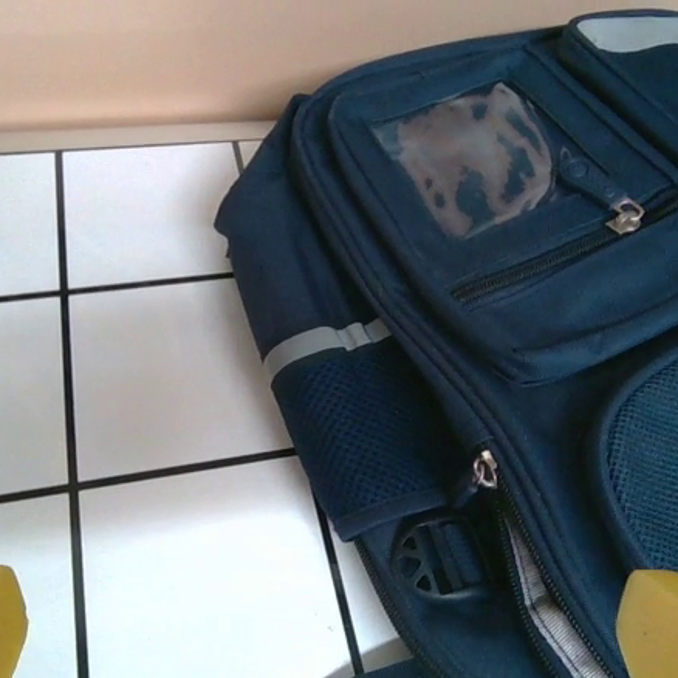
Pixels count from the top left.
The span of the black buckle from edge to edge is 0.03 metres.
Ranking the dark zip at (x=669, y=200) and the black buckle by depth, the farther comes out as the dark zip.
